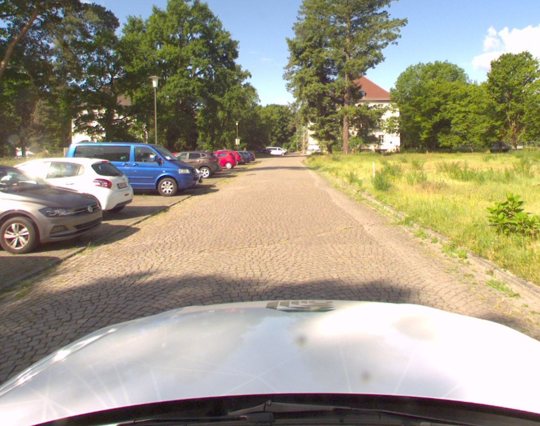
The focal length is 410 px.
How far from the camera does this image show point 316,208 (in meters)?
10.5

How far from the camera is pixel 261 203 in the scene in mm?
11632

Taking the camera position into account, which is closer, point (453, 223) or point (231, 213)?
point (453, 223)

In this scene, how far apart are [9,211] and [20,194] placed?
0.35 metres

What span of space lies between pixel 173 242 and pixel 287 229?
6.76 feet

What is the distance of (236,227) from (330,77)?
2190 inches

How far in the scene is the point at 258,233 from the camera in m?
7.46

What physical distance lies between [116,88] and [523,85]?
50.2m

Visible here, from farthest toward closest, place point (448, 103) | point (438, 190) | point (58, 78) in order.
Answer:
point (448, 103), point (58, 78), point (438, 190)

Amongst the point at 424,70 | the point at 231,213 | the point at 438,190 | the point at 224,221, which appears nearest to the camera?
the point at 224,221

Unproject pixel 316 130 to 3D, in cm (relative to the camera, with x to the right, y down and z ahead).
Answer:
(657, -1111, 5484)

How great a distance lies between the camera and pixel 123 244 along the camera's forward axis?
7470 millimetres

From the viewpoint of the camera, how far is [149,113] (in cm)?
5365

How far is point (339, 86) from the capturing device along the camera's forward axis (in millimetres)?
50494

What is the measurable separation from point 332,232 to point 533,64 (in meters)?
45.5

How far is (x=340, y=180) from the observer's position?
18.9 metres

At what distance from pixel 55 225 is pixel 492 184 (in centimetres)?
1316

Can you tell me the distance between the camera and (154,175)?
1507 centimetres

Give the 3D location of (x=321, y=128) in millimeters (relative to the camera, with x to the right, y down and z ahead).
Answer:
(7250, -11500, 54864)

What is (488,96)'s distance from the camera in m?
41.5

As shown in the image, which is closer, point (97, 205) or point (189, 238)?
point (189, 238)

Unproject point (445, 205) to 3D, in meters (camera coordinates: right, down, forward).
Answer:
(3.74, -0.16, 8.53)

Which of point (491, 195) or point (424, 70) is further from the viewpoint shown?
point (424, 70)
